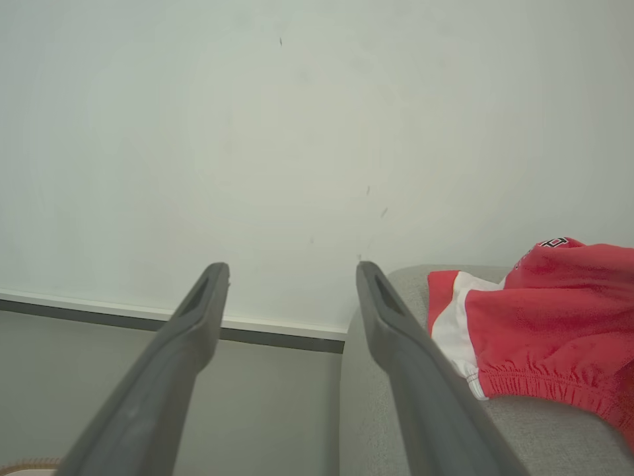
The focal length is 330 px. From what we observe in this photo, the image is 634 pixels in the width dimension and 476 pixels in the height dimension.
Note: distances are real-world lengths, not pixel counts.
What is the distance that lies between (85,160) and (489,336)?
2.226 ft

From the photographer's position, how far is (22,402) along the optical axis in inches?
21.63

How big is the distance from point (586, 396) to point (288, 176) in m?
0.46

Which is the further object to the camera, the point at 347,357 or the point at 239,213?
the point at 239,213

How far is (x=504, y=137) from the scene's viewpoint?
19.51 inches

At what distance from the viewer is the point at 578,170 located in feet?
1.66

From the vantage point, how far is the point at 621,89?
1.487ft

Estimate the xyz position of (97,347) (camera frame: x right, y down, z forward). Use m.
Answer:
(-0.505, 0.249, 0.682)

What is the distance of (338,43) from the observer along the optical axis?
46.3 centimetres

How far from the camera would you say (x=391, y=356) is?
0.08 m

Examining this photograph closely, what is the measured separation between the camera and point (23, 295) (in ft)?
2.33

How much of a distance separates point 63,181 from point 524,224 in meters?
0.84

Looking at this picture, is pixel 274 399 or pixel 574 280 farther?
pixel 274 399

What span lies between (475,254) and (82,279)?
82.1 centimetres

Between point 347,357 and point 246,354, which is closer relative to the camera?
point 347,357

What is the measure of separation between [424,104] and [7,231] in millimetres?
860

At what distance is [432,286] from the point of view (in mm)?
355

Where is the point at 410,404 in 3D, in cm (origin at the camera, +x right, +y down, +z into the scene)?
(2.1, 3.7, 6.8)

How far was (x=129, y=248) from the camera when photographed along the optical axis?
0.64 m

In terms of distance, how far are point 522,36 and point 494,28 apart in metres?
0.04

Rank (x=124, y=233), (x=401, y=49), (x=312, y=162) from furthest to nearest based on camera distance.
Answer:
1. (x=124, y=233)
2. (x=312, y=162)
3. (x=401, y=49)

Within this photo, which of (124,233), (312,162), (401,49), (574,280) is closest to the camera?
(574,280)

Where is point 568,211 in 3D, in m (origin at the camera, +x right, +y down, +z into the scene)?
(0.412, -0.043, 0.534)
